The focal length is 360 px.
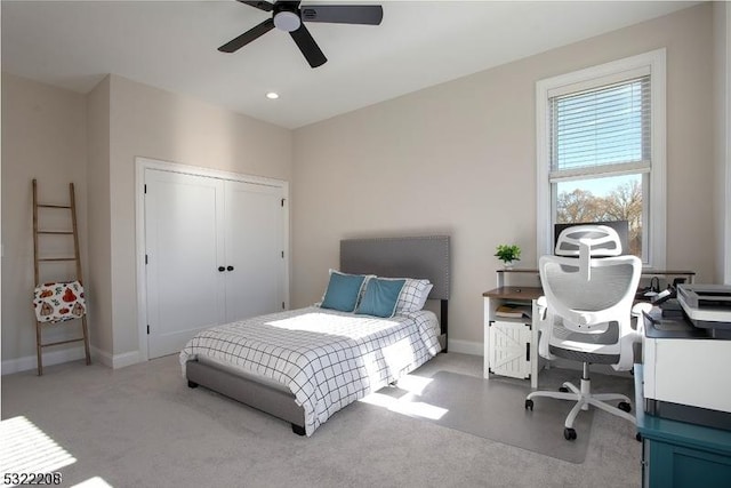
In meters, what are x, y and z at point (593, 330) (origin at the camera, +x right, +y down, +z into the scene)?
(1.41, 0.54, 2.24)

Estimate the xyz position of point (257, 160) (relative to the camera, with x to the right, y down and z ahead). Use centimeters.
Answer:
(-150, -116, 505)

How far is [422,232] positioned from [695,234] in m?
2.36

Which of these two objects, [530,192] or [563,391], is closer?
[563,391]

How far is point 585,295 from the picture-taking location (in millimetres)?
2213

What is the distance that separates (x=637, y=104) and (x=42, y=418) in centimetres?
518

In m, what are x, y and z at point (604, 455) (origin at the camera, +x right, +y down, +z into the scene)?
(1.32, 1.17, 2.00)

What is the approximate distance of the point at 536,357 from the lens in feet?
9.75

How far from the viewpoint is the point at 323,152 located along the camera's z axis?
5.16m

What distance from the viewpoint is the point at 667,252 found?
9.43 ft

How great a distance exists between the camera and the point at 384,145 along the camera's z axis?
4523mm

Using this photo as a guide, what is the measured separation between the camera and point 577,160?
3359 millimetres

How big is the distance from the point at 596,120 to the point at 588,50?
2.01 feet

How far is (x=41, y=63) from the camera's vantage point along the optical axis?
3.42m

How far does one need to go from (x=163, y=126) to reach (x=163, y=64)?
745 millimetres

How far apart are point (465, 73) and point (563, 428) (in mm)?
3359

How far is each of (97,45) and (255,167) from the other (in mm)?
2143

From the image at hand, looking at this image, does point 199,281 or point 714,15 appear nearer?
point 714,15

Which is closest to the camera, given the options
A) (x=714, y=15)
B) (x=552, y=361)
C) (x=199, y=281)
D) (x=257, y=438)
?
(x=257, y=438)

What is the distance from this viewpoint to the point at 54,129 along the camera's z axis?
385 centimetres

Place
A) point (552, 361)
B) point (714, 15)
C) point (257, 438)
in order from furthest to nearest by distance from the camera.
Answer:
point (552, 361) > point (714, 15) > point (257, 438)

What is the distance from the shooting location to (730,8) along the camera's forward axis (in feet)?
6.77
